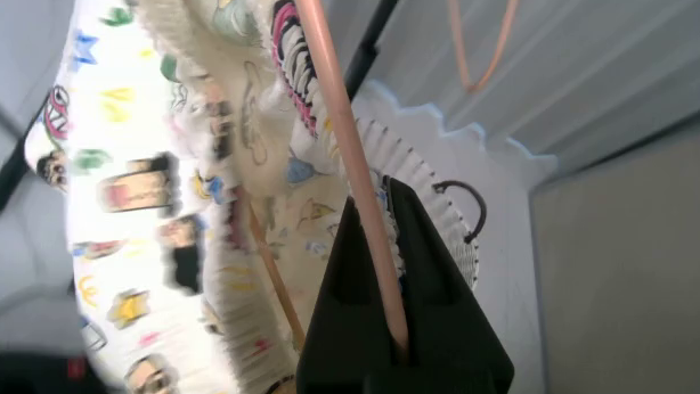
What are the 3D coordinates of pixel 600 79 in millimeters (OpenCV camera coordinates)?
(806, -381, 1180)

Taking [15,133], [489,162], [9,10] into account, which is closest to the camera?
[15,133]

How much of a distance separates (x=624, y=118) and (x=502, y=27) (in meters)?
0.60

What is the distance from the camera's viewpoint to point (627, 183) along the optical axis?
45.57 inches

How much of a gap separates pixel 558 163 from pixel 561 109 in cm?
33.3

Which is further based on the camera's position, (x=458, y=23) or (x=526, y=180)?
(x=526, y=180)

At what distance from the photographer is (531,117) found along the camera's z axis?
4.559 ft

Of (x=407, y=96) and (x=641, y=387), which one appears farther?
(x=407, y=96)

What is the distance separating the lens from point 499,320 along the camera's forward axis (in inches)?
49.04

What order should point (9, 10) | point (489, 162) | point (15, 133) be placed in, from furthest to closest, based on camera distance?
point (489, 162) → point (9, 10) → point (15, 133)

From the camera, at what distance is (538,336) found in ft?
4.14

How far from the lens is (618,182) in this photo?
1189mm

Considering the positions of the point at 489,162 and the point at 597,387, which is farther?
the point at 489,162

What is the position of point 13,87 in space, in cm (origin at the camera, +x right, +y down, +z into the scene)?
(-94.2, -30.8, 101.2)

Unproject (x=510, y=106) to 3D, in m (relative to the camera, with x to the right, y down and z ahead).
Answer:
(0.592, -0.337, 1.363)

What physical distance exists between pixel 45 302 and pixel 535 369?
143.1 centimetres

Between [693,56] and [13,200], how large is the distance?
187.9 centimetres

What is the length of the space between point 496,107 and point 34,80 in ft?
4.91

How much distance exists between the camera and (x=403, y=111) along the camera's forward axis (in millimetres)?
1430

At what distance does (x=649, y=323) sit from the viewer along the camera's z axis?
99.7 cm

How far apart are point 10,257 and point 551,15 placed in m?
1.54

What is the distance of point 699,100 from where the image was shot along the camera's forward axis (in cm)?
111.8

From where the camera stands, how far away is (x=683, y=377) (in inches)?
35.57
